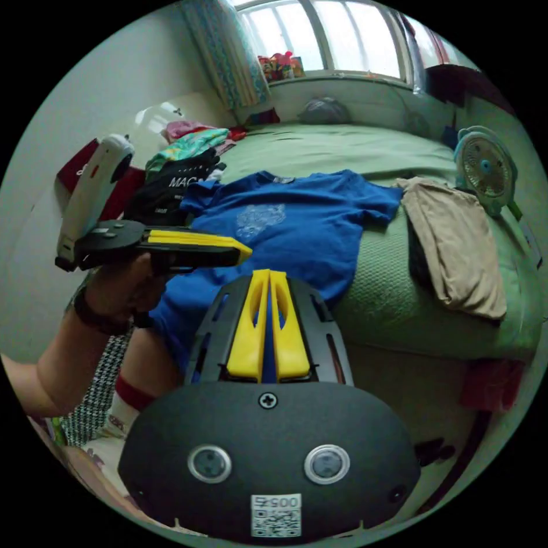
How far away does the point at <358, 307> sit from the point where this was shot?
0.256 m
I'd like the distance from the camera to the point at <328, 164>.
0.486 m
Of the point at <258, 135> and the point at <180, 217>, which lies nearer to the camera?
the point at <180, 217>
